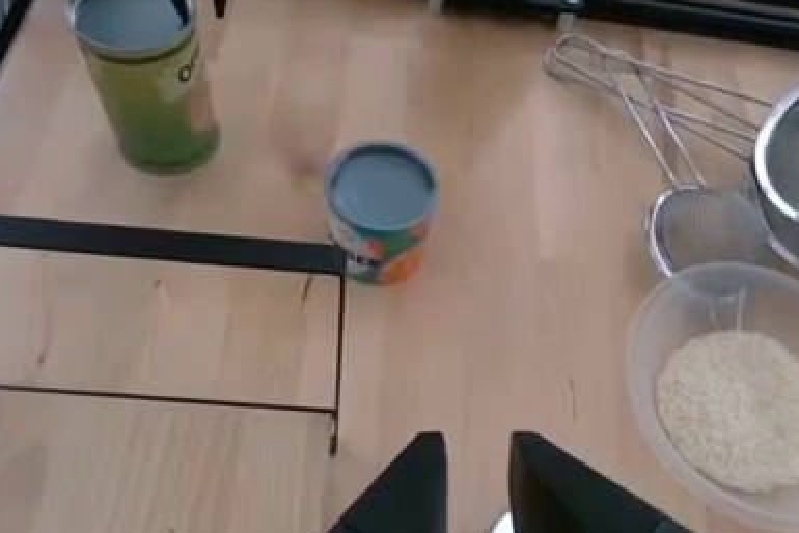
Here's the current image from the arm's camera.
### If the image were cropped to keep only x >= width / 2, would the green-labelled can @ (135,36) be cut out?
yes

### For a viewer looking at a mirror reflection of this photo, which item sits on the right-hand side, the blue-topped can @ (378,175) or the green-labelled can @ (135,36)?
the green-labelled can

